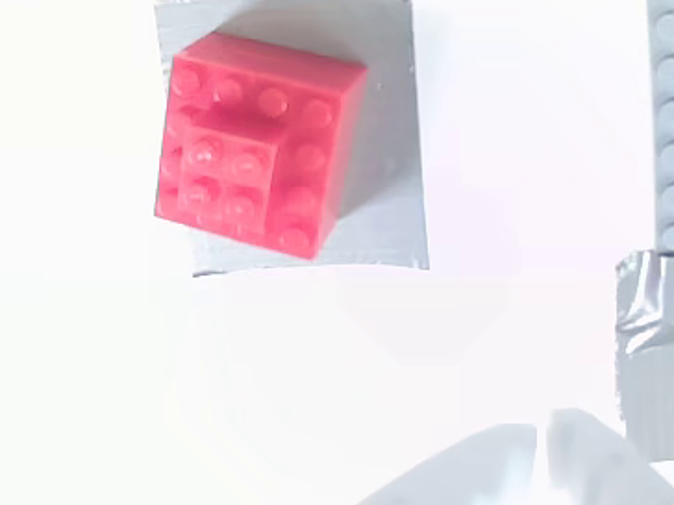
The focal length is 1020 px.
(1) If I'm looking through this camera, how far away is pixel (215, 467), in inches? Tell me briefly.
Solution: 9.2in or so.
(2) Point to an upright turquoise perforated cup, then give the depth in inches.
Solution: There isn't an upright turquoise perforated cup in this view.
(3) Find the distance between the red brick at (256, 137) and the camera. Report lengths in inches. Tell me briefly.
Solution: 6.6in, roughly.
